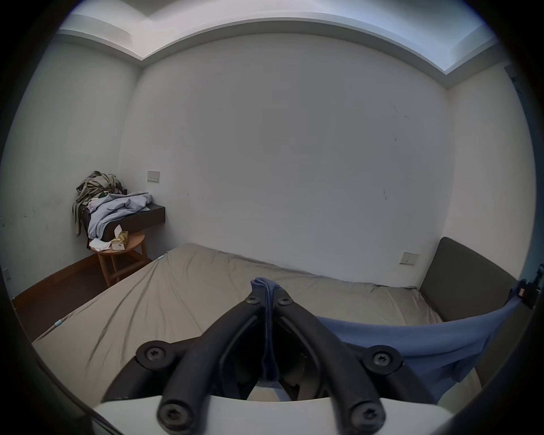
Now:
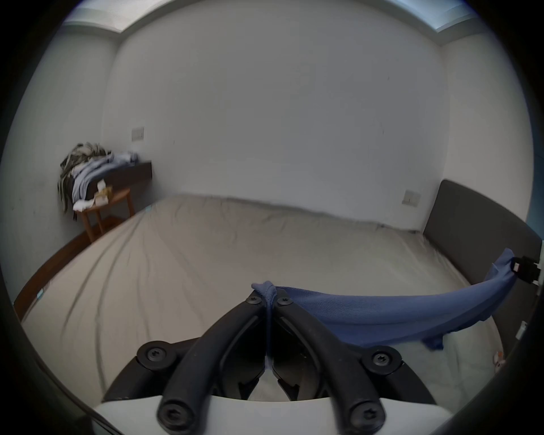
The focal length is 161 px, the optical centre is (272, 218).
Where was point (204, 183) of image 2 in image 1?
[214, 238]
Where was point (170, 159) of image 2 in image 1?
[183, 209]
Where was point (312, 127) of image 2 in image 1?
[318, 197]
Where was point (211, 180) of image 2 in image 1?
[221, 236]
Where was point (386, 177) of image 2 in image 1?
[385, 243]
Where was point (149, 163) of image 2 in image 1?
[163, 208]
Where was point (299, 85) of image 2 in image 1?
[309, 154]
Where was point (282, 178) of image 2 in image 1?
[286, 243]
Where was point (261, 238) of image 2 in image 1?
hidden
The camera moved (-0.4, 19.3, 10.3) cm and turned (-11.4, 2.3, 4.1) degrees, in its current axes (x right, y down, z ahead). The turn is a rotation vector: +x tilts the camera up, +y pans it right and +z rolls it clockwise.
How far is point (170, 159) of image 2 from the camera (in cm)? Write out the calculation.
Match in image 1: (183, 209)
Lens distortion: too large to triangulate
Depth ≈ 100.2 cm
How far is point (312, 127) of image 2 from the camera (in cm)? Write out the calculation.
Match in image 1: (318, 197)
Lens distortion: too large to triangulate
Depth ≈ 82.4 cm
